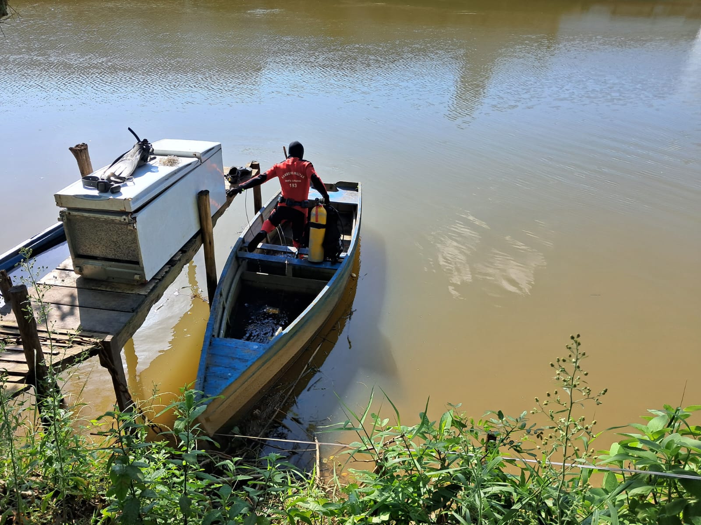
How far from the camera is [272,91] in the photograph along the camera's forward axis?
1459 cm

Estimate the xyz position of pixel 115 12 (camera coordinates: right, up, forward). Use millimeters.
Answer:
(-10936, 11628, 23000)

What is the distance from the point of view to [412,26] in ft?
73.2

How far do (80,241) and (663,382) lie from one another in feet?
21.7

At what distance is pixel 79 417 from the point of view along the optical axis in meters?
5.13

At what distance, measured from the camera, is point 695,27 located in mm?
23656

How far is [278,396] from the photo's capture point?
555cm

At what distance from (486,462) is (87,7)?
28.1 metres

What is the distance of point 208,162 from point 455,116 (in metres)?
9.14

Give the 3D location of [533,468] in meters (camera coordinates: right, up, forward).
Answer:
(0.91, -1.03, 2.46)

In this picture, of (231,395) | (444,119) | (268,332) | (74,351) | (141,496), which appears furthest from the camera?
(444,119)

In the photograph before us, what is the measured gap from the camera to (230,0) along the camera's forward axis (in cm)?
2638

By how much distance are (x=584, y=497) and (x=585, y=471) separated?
0.40 ft

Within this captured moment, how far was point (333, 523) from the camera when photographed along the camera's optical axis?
8.23ft

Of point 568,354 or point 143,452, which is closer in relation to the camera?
point 143,452

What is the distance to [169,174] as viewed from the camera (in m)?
4.99

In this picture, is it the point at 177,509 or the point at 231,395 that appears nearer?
the point at 177,509

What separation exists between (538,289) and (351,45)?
1490cm

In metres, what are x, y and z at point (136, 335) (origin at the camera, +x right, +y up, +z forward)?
(-2.75, -0.94, 6.37)

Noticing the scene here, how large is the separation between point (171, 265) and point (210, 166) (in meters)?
1.43

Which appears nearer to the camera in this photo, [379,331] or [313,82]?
[379,331]

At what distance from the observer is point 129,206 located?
436 centimetres

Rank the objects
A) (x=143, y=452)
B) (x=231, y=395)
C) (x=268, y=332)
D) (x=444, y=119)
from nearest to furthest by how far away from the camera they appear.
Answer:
(x=143, y=452) → (x=231, y=395) → (x=268, y=332) → (x=444, y=119)
